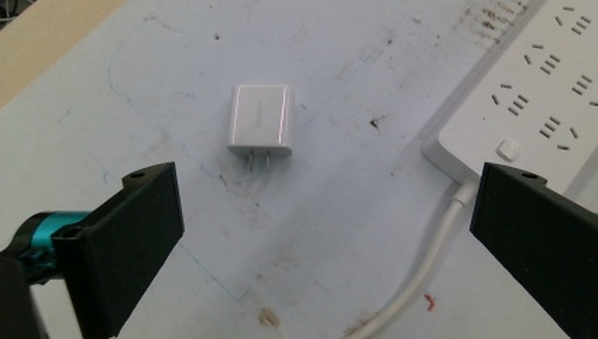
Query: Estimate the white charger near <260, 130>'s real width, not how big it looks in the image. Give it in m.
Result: About 0.044 m
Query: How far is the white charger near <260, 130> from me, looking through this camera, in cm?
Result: About 22.3 cm
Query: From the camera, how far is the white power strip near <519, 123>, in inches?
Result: About 8.3 in
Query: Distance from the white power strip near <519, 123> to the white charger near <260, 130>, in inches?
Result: About 7.2 in
